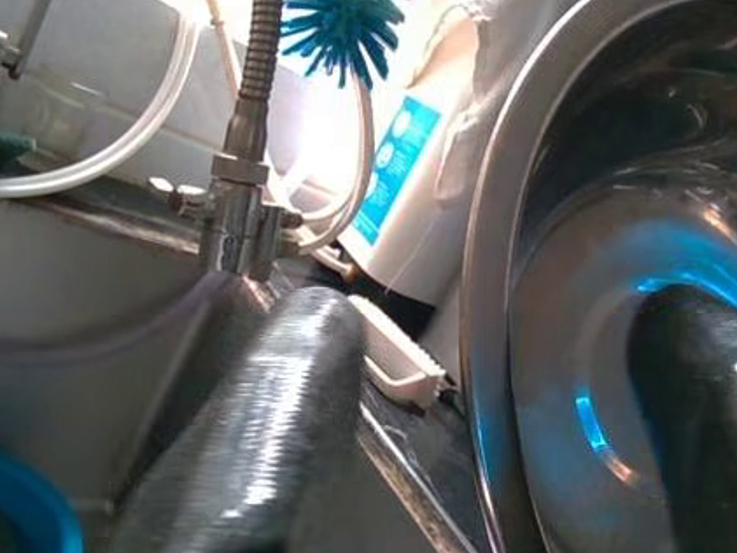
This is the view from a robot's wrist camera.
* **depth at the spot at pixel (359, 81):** 358 millimetres.
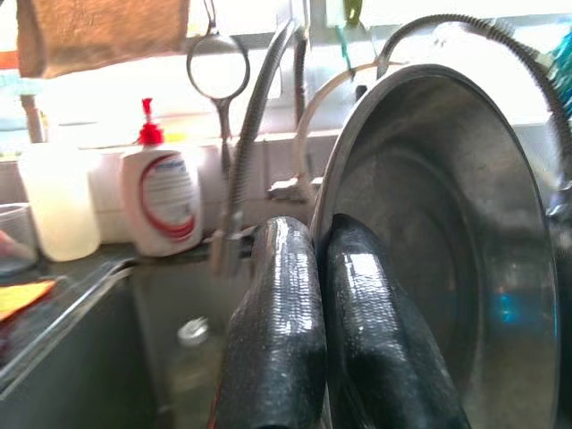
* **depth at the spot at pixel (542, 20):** 433 millimetres.
